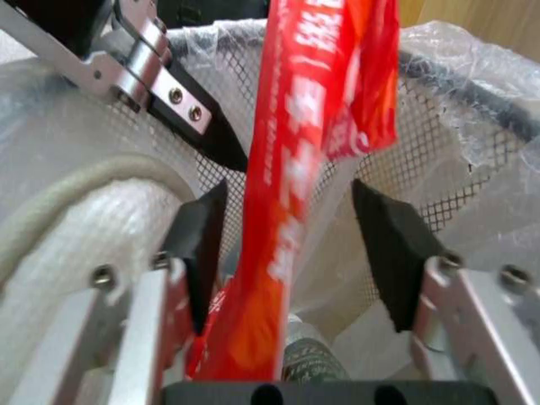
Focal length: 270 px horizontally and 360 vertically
Operator: How far away from the viewer does the surface at [474, 17] sit (inches)? Roughly is fine. Answer in JSON.
Robot: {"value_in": 9}
Operator: How far away from the viewer does the surface at [524, 42] sit (inches)? Roughly is fine. Answer in JSON.
Robot: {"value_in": 11}
Operator: What distance is there between the surface at [524, 42] and the surface at [474, 17] (inches)? Roughly is fine. Answer in JSON.
Robot: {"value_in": 5}
